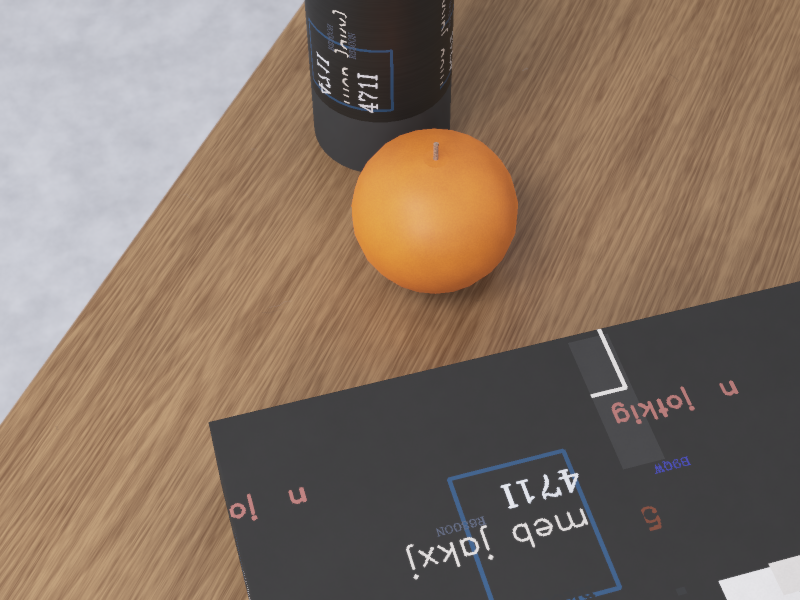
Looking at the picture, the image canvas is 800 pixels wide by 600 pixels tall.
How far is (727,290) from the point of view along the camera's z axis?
739mm

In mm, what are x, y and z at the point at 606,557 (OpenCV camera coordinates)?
(84, 104, 588)

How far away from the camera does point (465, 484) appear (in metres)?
0.609

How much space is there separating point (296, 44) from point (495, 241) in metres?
0.224

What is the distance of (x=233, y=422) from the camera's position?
24.74 inches

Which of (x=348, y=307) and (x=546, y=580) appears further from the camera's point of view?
(x=348, y=307)

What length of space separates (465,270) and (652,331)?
0.318 feet

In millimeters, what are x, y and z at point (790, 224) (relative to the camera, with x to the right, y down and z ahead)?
(206, -40, 765)

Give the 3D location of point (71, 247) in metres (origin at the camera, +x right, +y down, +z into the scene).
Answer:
(-0.446, -0.071, 1.970)

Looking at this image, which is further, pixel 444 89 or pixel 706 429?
pixel 444 89

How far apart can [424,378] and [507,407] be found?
39 mm

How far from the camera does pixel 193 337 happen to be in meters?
0.723

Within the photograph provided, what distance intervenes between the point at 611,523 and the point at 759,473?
6.9 cm

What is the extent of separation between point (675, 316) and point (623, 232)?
0.110m

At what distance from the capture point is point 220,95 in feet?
7.039

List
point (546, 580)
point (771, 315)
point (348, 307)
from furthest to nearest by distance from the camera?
point (348, 307) > point (771, 315) > point (546, 580)

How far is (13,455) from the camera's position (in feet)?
2.236

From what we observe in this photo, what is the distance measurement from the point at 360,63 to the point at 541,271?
141 mm

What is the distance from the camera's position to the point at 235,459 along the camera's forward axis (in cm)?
61.7

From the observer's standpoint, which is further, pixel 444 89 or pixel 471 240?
pixel 444 89

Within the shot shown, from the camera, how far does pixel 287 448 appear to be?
620 mm

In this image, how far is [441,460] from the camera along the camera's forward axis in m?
0.616

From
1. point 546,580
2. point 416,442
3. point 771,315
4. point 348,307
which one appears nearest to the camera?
point 546,580
